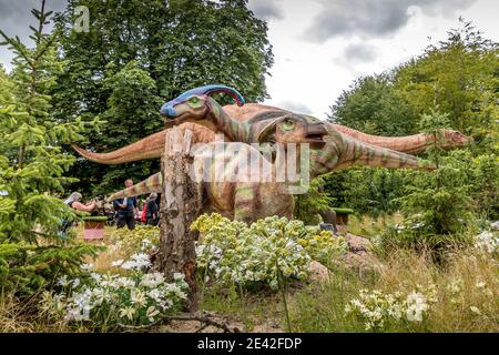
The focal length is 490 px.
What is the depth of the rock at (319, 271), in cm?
541.0
